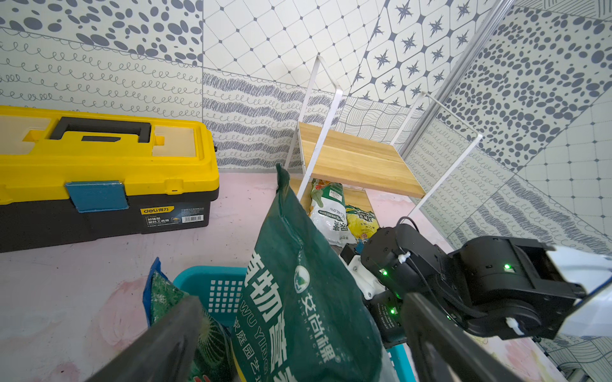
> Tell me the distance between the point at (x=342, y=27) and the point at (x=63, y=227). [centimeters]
69.1 centimeters
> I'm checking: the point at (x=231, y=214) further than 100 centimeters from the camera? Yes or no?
no
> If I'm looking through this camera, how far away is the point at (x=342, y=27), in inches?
21.1 inches
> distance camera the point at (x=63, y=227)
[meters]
0.361 meters
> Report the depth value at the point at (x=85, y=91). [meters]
0.445 meters
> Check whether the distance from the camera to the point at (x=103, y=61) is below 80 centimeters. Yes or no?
yes
